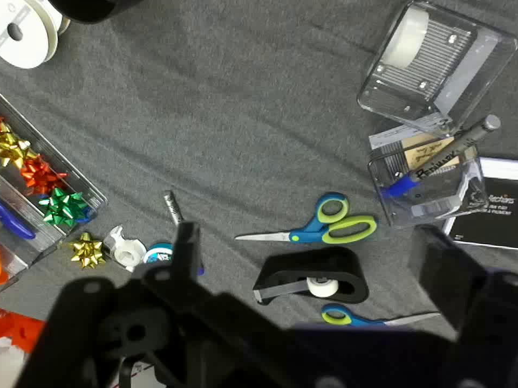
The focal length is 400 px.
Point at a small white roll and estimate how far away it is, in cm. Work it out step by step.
Position in the image: (322, 286)
Edges: (308, 287), (338, 288)
Size in pixels = sqrt((338 - 308)^2 + (288 - 287)^2) = 30 px
True size ≈ 4.1 cm
Depth = focal length * true size / size in pixels = 400 * 4.1 / 30 = 54.7 cm
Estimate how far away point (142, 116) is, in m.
0.536
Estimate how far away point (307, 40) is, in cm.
44.2
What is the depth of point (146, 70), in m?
0.499
